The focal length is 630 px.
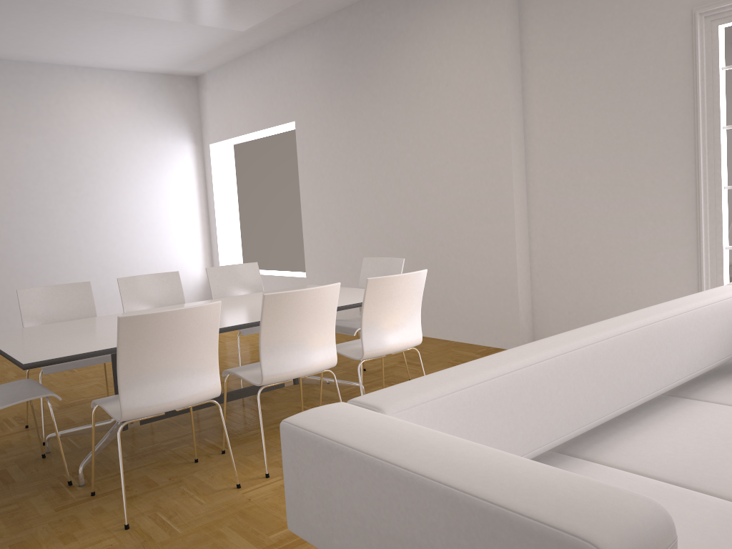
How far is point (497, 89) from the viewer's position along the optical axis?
17.8 feet

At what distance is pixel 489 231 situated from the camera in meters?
5.63

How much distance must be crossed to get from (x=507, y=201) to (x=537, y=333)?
3.91 ft

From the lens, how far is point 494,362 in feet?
5.75

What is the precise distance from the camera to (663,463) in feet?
5.92

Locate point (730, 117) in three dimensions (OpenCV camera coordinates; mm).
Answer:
(2446, -965, 4257)

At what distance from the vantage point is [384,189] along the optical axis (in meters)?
6.64

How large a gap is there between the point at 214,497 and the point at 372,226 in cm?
421

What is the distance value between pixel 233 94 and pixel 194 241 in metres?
2.31

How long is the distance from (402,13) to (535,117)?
5.97 feet

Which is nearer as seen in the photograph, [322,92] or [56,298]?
[56,298]

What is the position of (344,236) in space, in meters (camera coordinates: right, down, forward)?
(-0.25, -0.29, 7.25)

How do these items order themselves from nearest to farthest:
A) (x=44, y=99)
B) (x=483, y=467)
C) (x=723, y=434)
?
(x=483, y=467) → (x=723, y=434) → (x=44, y=99)

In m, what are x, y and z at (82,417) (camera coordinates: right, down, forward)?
(-1.97, 1.08, 4.41)

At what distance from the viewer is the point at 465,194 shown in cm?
580

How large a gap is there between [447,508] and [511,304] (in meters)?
4.65

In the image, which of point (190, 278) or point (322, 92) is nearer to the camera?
point (322, 92)

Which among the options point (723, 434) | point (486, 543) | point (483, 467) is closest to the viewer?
point (486, 543)

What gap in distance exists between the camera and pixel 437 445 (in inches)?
46.3

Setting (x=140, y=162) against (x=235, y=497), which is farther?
(x=140, y=162)

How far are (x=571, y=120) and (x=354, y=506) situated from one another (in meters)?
4.53

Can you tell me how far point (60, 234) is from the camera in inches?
333

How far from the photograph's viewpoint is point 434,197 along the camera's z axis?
6102 millimetres
